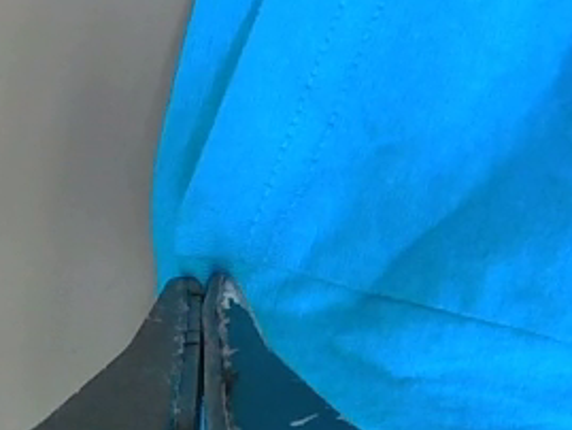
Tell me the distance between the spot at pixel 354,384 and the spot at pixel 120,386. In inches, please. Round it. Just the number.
3

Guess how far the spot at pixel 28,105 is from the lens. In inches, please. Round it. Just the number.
6

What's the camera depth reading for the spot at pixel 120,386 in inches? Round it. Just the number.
4

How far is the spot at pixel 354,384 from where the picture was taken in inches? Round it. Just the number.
6

